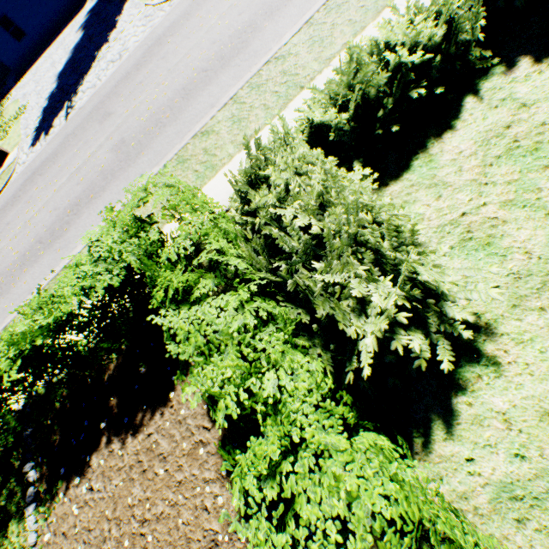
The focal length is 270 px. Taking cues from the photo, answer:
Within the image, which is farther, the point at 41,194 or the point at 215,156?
the point at 41,194

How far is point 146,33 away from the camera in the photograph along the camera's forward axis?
1245cm

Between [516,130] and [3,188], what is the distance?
764 inches

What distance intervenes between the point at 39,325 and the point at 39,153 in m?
13.1

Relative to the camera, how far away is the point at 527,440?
2811 millimetres

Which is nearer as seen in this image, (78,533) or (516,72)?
(516,72)

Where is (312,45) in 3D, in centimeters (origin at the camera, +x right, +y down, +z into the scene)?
(92, -552, 660)

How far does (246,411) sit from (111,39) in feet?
66.5

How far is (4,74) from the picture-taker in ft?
85.8

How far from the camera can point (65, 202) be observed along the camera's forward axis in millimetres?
9812

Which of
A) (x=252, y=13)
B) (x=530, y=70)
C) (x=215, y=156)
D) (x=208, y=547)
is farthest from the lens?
(x=252, y=13)

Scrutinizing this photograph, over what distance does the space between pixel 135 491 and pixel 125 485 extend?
10.6 inches

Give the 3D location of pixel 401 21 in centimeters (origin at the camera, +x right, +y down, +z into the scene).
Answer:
(206, -409, 445)

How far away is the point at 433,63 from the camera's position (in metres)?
4.24

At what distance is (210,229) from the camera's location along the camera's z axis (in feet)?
11.4

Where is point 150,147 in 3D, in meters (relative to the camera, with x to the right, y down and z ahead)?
(-3.85, -3.93, 8.53)

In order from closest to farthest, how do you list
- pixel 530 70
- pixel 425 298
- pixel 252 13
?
pixel 425 298 → pixel 530 70 → pixel 252 13

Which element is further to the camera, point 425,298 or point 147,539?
point 147,539

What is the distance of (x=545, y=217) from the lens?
3.42 metres

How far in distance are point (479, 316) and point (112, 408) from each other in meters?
6.42

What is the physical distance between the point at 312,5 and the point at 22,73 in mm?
27662

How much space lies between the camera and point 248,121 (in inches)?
261

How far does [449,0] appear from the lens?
3803mm
